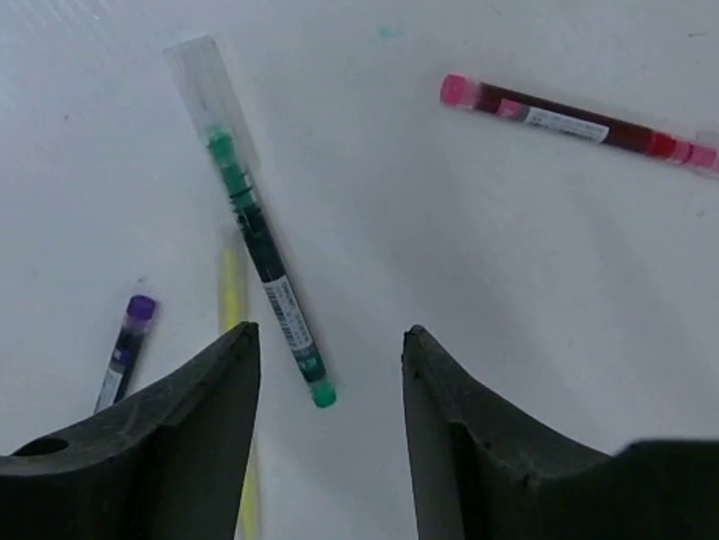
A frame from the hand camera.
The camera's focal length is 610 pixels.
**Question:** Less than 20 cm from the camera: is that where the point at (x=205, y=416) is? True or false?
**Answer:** True.

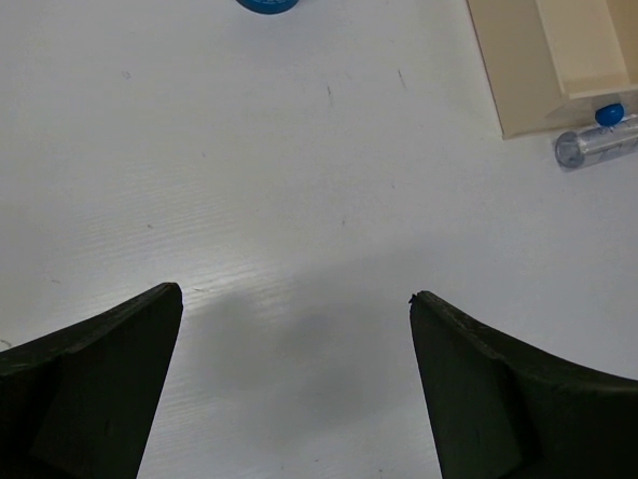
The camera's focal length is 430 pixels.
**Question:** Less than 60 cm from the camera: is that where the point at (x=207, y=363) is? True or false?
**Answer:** True.

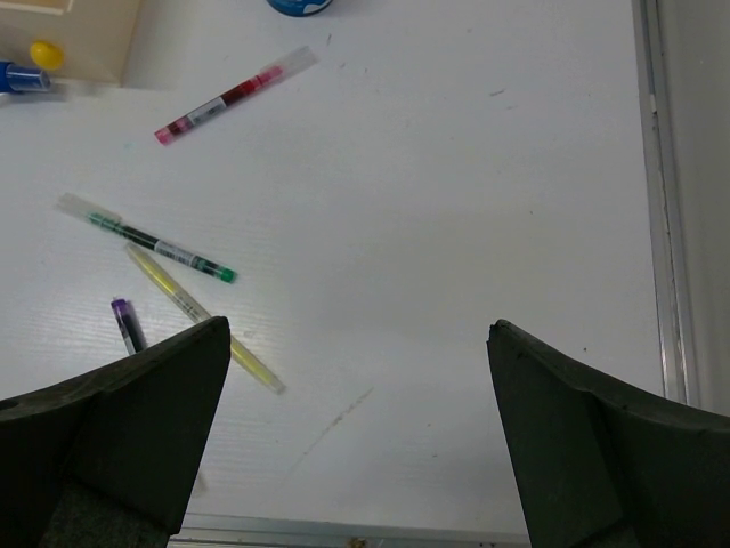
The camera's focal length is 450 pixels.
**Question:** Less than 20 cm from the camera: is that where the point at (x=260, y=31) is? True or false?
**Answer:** False.

